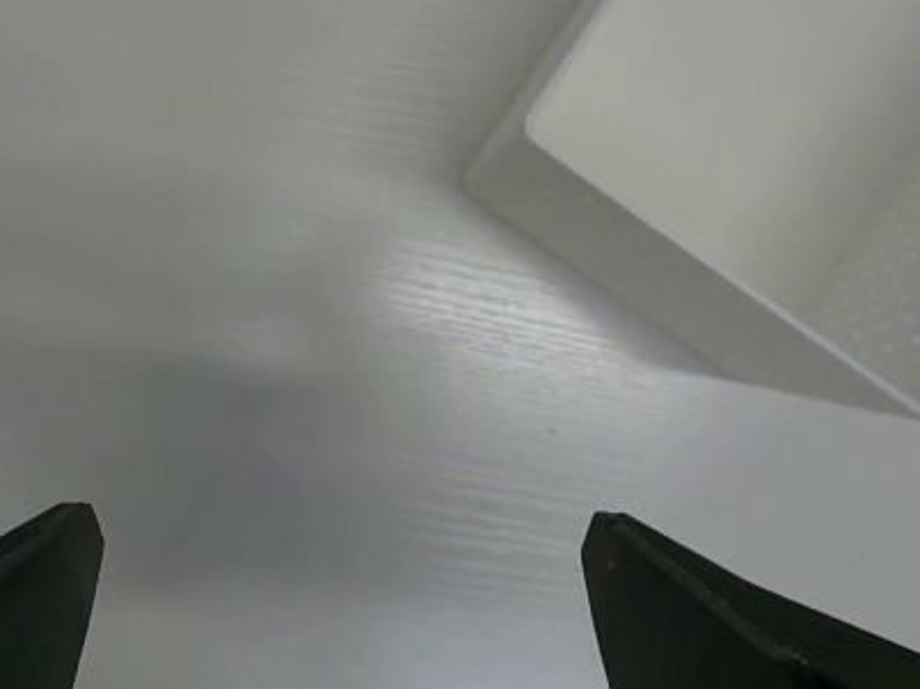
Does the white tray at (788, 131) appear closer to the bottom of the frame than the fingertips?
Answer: No.
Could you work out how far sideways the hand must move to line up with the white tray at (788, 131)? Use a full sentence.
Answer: Seen from the wrist camera, the white tray is offset from the fingertips by 14.7 centimeters to the right.
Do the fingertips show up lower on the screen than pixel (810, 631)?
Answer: No.
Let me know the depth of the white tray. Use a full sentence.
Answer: Along the camera's viewing axis, the white tray is 29.2 centimeters out.
